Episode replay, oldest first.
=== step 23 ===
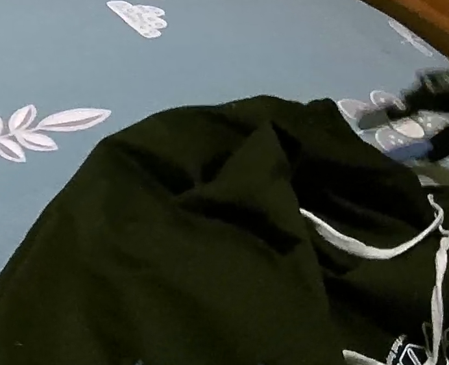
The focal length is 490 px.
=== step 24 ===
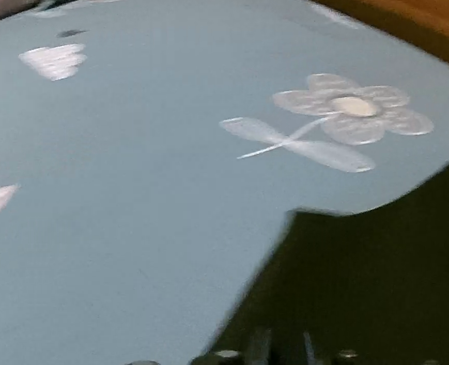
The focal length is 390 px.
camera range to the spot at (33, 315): 18.4 centimeters
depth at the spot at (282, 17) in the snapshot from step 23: 74.4 centimeters
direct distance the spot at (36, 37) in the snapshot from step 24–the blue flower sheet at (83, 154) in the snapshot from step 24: 35.4 centimeters
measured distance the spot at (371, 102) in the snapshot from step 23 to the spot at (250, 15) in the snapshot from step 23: 25.0 centimeters
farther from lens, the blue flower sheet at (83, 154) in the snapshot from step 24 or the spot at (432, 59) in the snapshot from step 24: the spot at (432, 59) in the snapshot from step 24
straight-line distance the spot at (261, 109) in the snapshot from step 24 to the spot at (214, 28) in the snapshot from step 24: 24.1 centimeters
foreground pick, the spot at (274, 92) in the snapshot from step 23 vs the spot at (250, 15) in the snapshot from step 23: the spot at (274, 92) in the snapshot from step 23
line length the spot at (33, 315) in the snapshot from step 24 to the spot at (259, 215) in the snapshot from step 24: 15.4 centimeters
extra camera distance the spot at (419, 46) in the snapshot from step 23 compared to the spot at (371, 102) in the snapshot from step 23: 22.5 centimeters
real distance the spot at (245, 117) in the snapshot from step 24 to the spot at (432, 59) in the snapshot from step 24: 40.8 centimeters
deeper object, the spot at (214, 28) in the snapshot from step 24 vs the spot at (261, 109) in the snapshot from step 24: the spot at (214, 28) in the snapshot from step 24
